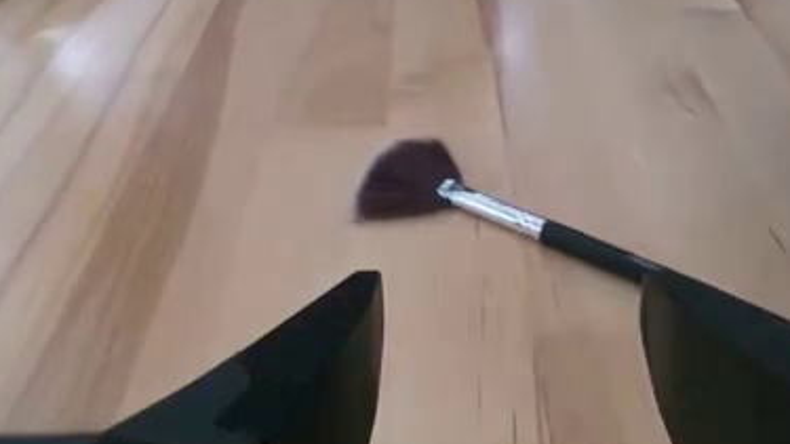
The gap from the gripper tips to the fan brush at pixel (491,213) is around 12.2 centimetres.
